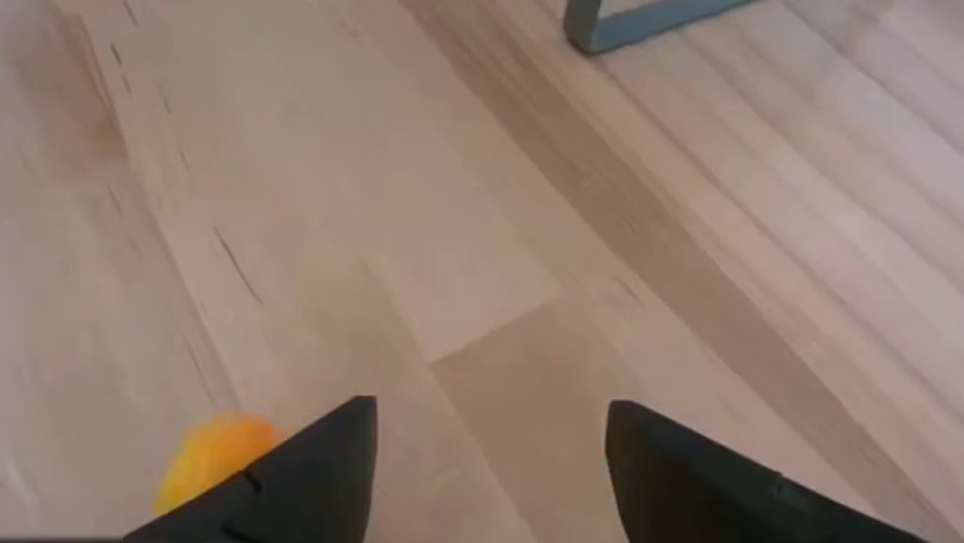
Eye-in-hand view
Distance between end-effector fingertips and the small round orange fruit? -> The small round orange fruit is 5.4 cm away.
